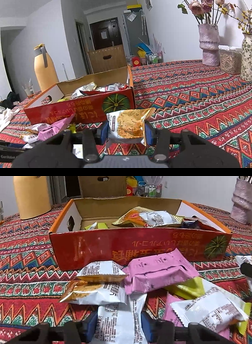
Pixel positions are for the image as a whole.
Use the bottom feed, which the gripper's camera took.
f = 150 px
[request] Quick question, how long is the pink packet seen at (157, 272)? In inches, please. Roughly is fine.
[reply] roughly 3 in
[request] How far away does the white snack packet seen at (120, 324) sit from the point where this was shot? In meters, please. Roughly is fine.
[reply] roughly 0.15 m
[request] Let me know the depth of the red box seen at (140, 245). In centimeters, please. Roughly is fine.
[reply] roughly 21 cm
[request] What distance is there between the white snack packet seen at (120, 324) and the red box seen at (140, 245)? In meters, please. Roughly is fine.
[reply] roughly 0.12 m
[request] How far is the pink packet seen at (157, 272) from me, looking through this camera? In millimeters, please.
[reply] roughly 178 mm
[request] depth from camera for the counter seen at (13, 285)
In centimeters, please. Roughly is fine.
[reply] roughly 20 cm
